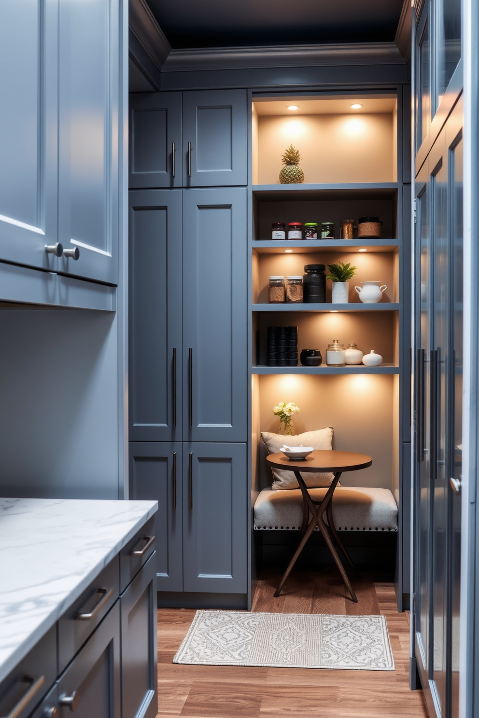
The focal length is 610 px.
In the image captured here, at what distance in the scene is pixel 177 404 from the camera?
3.29 metres

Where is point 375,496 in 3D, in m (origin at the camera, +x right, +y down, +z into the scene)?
(0.76, 0.77, 3.40)

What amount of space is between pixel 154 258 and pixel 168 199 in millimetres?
327

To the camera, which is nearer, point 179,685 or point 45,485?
point 45,485

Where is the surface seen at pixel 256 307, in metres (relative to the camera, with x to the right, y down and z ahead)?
(0.09, -0.28, 3.29)

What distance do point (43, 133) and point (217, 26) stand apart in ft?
6.89

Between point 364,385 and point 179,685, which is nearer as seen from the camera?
point 179,685

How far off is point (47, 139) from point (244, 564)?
2.47m

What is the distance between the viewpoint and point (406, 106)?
321 centimetres

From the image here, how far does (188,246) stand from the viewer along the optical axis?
3287 millimetres

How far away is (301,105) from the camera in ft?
11.4

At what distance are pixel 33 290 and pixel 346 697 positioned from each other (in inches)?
79.1

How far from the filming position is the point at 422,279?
2291 millimetres

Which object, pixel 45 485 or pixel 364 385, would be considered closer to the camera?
pixel 45 485

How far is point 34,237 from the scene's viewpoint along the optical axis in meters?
1.35

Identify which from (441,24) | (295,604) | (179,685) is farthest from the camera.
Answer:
(295,604)

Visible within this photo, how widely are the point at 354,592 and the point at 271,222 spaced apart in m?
2.19

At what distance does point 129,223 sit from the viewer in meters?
3.40

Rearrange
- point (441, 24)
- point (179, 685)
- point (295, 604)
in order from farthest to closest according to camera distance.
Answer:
point (295, 604) > point (179, 685) > point (441, 24)

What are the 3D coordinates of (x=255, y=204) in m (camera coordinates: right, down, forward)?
(0.09, -0.88, 3.49)

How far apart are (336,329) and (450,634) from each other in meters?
2.22

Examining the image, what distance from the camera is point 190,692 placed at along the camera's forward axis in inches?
96.4

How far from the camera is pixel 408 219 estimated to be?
3.23 meters
